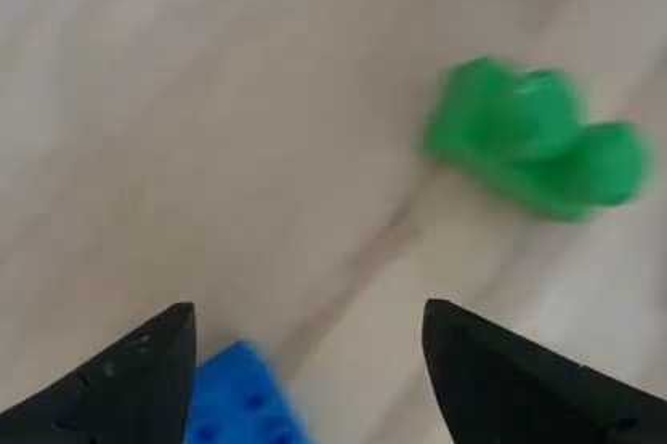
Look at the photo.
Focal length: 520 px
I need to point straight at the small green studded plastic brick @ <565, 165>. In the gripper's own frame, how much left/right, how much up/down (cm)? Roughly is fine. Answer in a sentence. The sideways and vertical offset from the gripper's axis to the small green studded plastic brick @ <565, 165> is 9 centimeters right and 2 centimeters up.
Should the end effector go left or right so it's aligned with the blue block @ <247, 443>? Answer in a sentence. Horizontally, the blue block @ <247, 443> is offset from the gripper to the left.
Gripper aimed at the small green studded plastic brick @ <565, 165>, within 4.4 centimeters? no
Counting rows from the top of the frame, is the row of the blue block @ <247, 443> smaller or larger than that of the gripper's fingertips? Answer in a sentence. The row number is larger for the blue block @ <247, 443>.
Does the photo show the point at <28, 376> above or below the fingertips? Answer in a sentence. The point at <28, 376> appears below the fingertips in the photo.
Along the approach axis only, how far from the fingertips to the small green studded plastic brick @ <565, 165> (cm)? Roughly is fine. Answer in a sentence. The forward distance from the fingertips along the gripper's axis to the small green studded plastic brick @ <565, 165> is 6 centimeters.
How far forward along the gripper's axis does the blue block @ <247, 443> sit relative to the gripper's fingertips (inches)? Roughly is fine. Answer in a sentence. For the fingertips to be even with the blue block @ <247, 443>, the arm must advance 1 inch.
